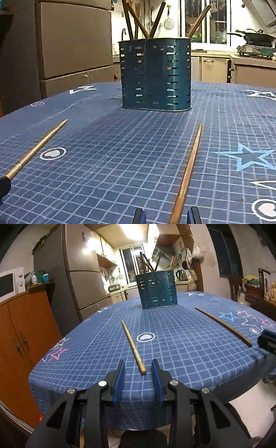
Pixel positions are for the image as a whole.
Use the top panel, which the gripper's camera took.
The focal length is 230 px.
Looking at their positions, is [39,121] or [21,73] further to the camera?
[21,73]

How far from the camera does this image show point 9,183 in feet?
0.661

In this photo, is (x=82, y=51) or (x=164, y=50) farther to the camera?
(x=82, y=51)

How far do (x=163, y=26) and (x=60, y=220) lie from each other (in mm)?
3649

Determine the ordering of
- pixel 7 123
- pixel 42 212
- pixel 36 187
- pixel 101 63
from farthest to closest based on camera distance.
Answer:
1. pixel 101 63
2. pixel 7 123
3. pixel 36 187
4. pixel 42 212

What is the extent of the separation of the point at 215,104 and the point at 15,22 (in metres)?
0.982

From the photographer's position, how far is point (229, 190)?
0.180 m

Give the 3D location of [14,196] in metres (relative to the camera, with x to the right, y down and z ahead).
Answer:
(-0.122, 0.075, 0.193)

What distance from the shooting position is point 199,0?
3.317m

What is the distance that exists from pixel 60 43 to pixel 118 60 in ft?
2.891

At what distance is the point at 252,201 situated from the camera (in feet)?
0.531

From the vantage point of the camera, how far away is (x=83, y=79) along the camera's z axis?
1167 mm

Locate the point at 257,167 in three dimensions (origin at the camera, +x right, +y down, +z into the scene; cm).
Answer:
(12.3, 5.4, 21.3)

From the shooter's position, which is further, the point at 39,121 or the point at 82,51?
the point at 82,51

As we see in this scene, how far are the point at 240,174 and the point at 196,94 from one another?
0.400 meters

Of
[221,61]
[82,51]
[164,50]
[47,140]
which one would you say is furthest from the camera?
[221,61]

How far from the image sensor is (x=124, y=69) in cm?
46.7

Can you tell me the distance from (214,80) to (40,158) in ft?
9.694

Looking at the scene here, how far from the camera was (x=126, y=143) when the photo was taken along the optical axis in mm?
302

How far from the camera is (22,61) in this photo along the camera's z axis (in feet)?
3.232

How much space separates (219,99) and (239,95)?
0.298ft

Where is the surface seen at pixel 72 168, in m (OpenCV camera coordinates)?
(-0.073, 0.059, 0.244)

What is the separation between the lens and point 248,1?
8.664ft
